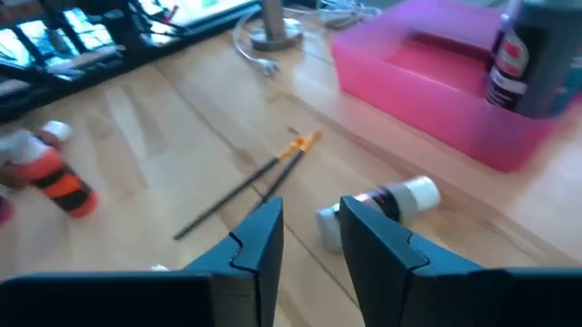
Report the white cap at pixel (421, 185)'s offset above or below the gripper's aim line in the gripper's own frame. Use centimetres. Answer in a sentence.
The TCP, moving up or down in the tool frame to center on the white cap at pixel (421, 185), needs to go 4.9 cm down.

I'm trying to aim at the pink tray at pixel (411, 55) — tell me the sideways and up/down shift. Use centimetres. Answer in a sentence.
To center the pink tray on the tool axis, the gripper moves 17.2 cm right and 4.8 cm up.

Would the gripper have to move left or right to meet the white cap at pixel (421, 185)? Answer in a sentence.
With the gripper as reference, the white cap at pixel (421, 185) sits to the right.

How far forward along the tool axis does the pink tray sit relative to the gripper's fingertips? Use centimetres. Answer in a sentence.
The pink tray lies ahead of the gripper tips, along the gripper axis, by 37.5 cm.

